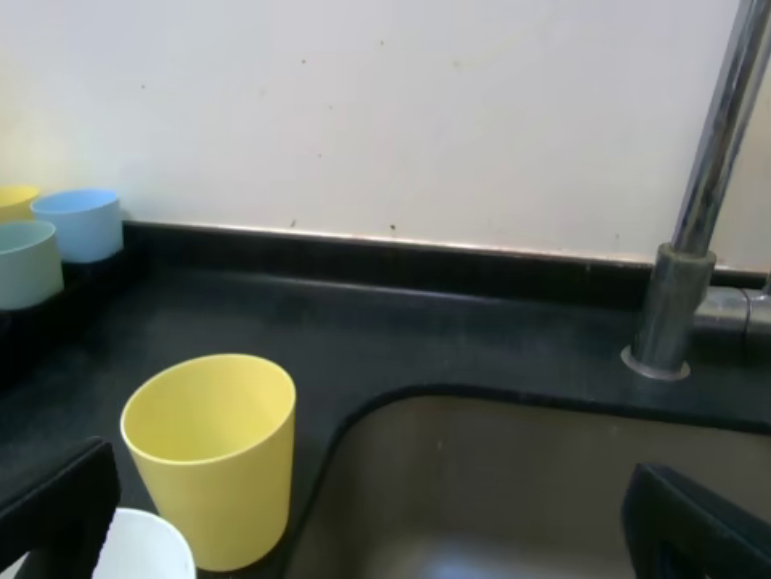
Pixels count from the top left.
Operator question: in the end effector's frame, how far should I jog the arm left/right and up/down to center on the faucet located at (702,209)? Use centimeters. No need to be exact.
Move the gripper 21 centimeters right and 4 centimeters down.

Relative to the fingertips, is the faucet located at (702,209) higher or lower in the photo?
In the photo, the faucet located at (702,209) appears higher than the fingertips.

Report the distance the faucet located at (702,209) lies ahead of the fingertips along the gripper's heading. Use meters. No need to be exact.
It's 0.26 meters.

